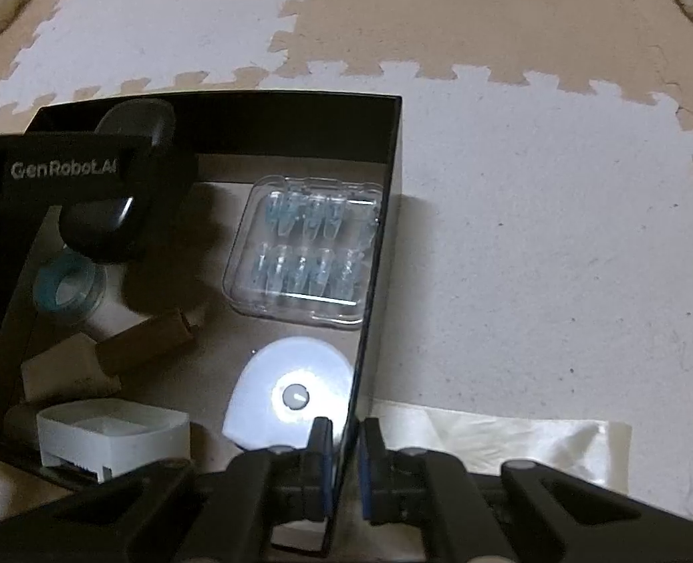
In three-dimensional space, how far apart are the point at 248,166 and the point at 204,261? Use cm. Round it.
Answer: approx. 5 centimeters
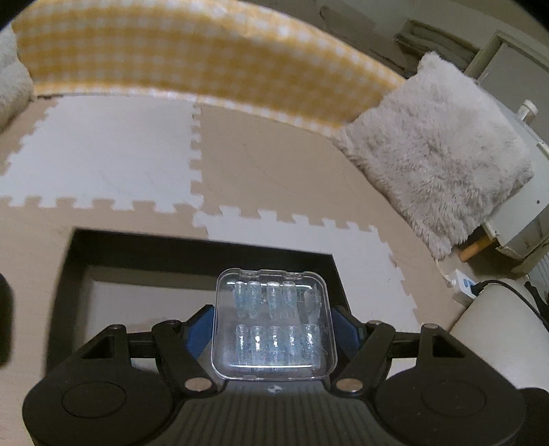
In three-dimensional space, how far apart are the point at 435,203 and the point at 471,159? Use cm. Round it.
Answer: approx. 12 centimeters
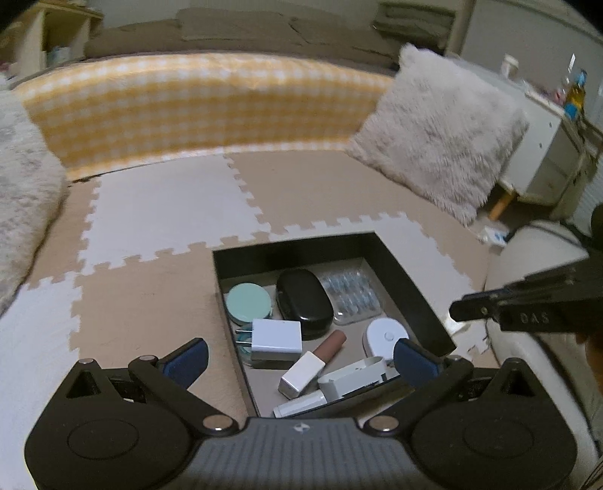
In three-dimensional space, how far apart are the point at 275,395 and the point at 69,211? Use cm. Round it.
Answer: approx. 47 centimeters
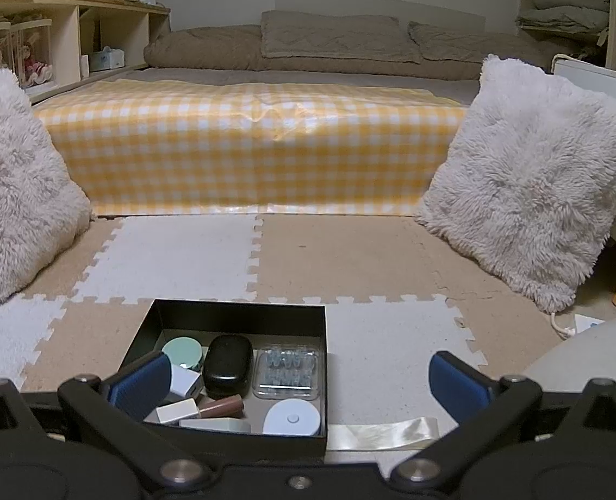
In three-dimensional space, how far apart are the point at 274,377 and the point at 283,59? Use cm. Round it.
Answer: approx. 155 centimeters
